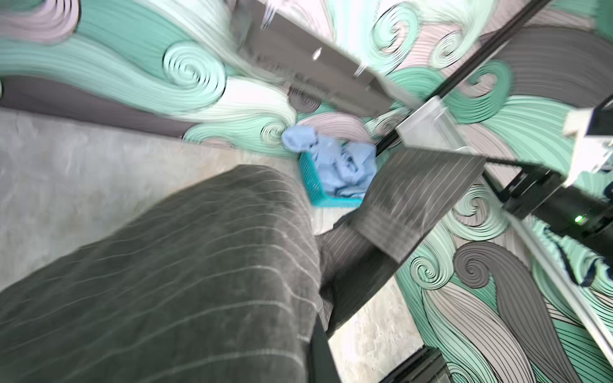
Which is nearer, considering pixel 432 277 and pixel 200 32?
pixel 200 32

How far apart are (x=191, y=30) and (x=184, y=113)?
0.670ft

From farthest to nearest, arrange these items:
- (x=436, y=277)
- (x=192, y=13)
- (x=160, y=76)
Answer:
(x=436, y=277) > (x=160, y=76) > (x=192, y=13)

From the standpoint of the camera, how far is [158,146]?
1.880 ft

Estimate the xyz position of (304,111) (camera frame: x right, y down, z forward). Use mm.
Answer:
(5, -262, 711)

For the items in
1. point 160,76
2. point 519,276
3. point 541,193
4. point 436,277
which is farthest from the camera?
point 436,277

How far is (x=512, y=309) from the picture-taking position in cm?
63.3

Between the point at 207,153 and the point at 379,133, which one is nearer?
the point at 207,153

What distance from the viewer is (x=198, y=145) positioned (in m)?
0.642

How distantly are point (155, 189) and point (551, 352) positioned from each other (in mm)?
1098

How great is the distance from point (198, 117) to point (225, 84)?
0.126 meters

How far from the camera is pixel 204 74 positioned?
528 millimetres

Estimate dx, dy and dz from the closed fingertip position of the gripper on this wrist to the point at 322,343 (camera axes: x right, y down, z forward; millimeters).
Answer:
(7, -4, -22)

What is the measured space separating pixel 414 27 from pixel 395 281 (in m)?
0.770

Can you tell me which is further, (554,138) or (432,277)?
(432,277)

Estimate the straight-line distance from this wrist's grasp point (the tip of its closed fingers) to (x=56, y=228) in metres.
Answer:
0.530

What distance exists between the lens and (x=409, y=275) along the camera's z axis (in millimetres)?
867

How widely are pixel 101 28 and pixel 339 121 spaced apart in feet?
2.116

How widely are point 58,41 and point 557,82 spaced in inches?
45.17

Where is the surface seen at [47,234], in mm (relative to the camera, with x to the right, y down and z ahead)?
(-448, 62, 376)

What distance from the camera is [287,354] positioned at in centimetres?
6.3

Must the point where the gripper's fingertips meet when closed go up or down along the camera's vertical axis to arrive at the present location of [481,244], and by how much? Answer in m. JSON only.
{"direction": "down", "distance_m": 0.095}

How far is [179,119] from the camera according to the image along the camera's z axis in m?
0.599

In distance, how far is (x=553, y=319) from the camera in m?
0.573

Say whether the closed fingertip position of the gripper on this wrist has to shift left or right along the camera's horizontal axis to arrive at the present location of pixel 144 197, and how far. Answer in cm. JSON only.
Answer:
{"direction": "left", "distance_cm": 36.1}

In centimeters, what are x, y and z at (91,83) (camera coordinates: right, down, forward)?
(-45.9, -23.1, 46.8)

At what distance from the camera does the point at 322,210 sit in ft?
2.606
